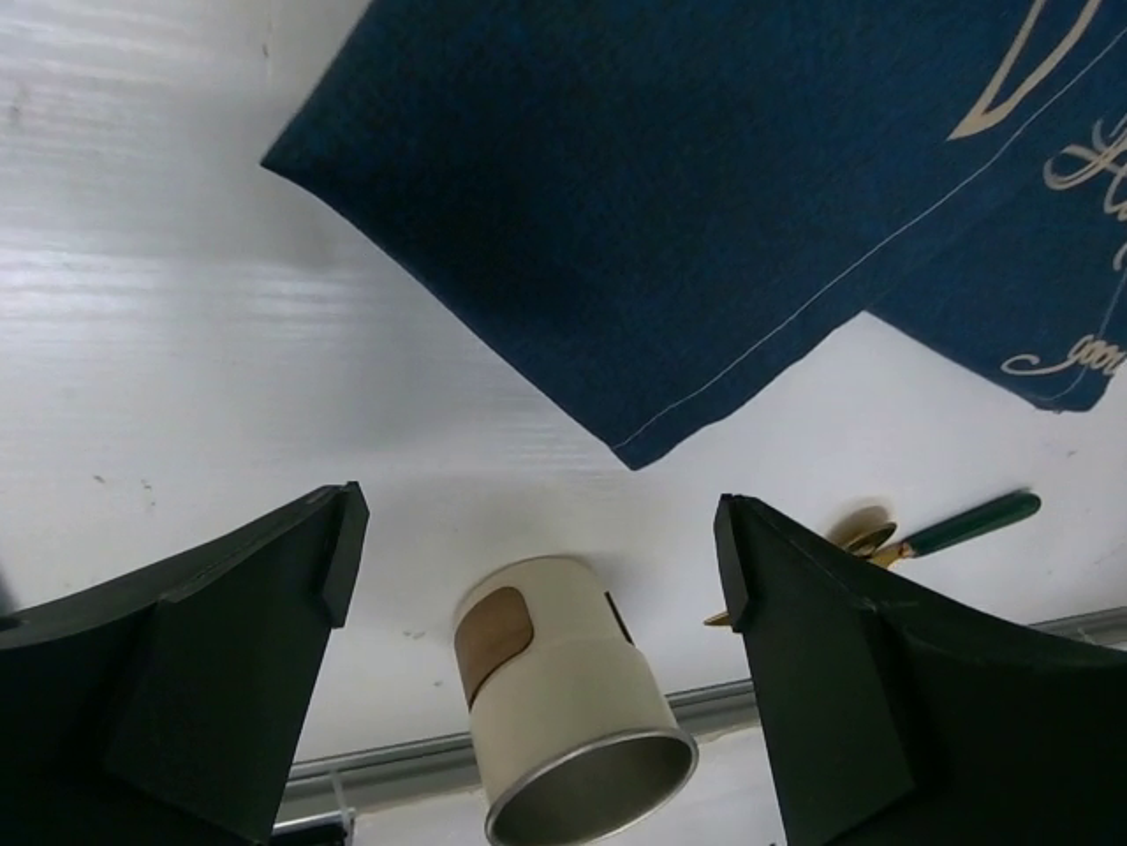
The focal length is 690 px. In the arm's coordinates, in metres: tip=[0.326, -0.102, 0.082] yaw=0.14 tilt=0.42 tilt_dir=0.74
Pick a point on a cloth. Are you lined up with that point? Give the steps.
Cloth: at (652, 194)
Spot straight below the gripper: (459, 345)
Gap right in the image ~ 0.038 m
Gap up in the image ~ 0.053 m
Image right, in the arm's axes = (cos(yaw), sin(yaw)) = (cos(0.14), sin(0.14)) = (0.990, 0.140)
Image up, in the arm's axes = (-sin(yaw), cos(yaw)) = (-0.140, 0.990)
Move = gap right * image right + gap up * image up = 0.038 * (0.990, 0.140) + 0.053 * (-0.140, 0.990) = (0.030, 0.058) m
Goal = tip + move = (0.326, -0.102) + (0.030, 0.058) = (0.356, -0.044) m
Length of the move = sqrt(0.030**2 + 0.058**2) = 0.065 m
Lined up (within 0.02 m)? 0.065 >= 0.02, so no
